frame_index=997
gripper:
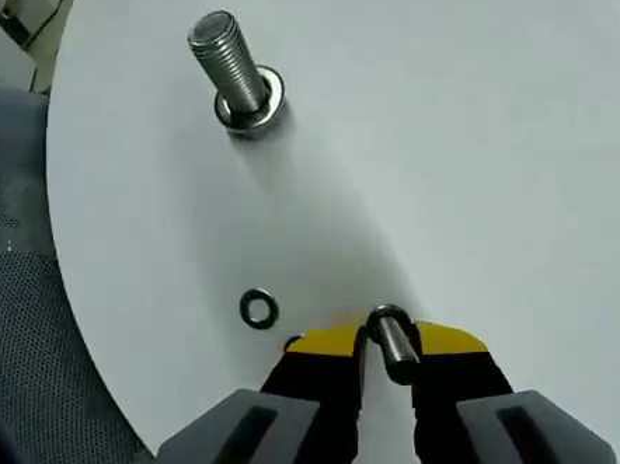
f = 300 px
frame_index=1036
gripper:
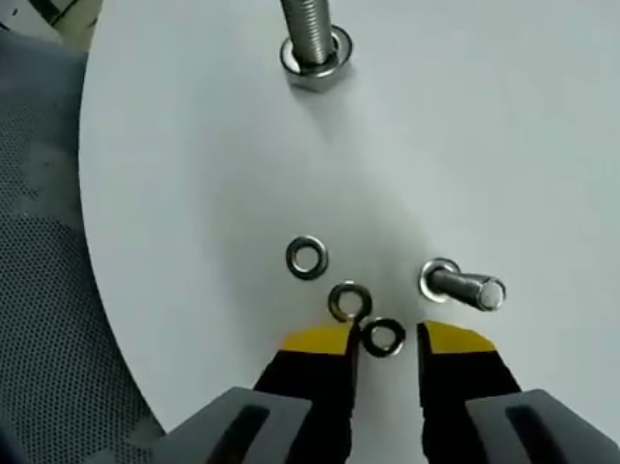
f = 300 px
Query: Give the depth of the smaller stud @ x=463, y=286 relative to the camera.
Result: 0.079 metres
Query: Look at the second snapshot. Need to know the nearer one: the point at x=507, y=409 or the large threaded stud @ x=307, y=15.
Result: The point at x=507, y=409
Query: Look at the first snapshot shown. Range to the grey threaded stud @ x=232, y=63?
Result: 0.096 metres
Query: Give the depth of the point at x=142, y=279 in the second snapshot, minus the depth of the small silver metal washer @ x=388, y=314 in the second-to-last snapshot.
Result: 0.022 metres
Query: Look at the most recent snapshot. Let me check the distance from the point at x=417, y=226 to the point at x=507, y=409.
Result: 0.091 metres
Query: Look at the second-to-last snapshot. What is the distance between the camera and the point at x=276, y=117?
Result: 0.144 metres
